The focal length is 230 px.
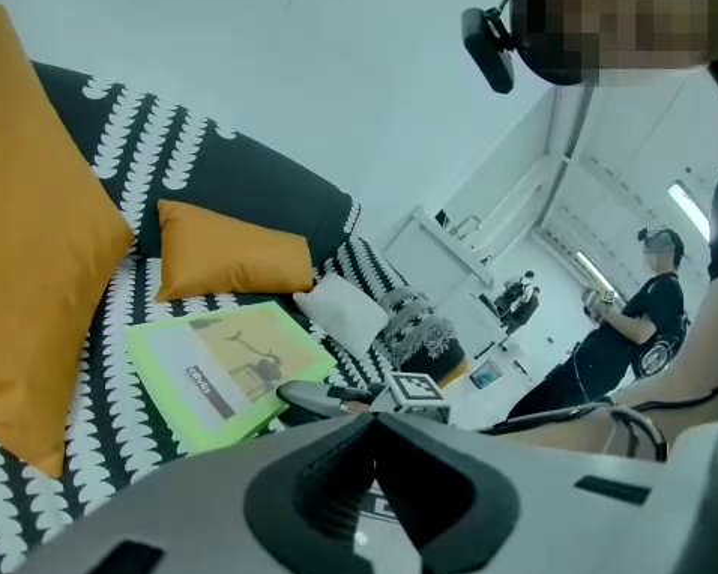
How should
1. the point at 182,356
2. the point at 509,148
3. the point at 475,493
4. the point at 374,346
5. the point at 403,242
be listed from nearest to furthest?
the point at 475,493
the point at 182,356
the point at 374,346
the point at 403,242
the point at 509,148

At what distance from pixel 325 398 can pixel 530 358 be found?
5017mm

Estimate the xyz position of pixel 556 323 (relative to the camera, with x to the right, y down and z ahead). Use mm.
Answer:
(3955, 687, 3571)

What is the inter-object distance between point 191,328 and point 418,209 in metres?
1.227

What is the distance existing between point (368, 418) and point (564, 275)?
18.277 ft

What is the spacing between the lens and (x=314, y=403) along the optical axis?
0.214m

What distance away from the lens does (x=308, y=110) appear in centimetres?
52.8

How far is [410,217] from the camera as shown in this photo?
4.047 feet

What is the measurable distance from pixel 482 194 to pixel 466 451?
255.1 centimetres

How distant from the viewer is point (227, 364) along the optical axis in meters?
0.226

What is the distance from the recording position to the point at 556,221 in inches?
132.92

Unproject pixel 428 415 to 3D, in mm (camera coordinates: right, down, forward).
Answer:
(73, 136, 211)

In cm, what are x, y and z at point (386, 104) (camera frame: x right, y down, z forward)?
(8.2, -61.0, 64.5)

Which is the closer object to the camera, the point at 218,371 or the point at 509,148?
the point at 218,371

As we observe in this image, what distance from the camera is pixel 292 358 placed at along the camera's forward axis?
29.5cm

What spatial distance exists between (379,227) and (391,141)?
417 mm

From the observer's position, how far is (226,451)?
0.063 metres

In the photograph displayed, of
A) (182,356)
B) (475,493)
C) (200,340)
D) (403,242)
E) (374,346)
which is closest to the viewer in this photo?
(475,493)

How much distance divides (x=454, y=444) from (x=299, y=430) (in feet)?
0.207

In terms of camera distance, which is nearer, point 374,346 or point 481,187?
point 374,346

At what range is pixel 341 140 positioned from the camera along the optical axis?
2.156 ft

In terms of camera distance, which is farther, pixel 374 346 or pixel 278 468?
pixel 374 346

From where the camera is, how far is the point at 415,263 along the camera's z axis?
110.4 centimetres
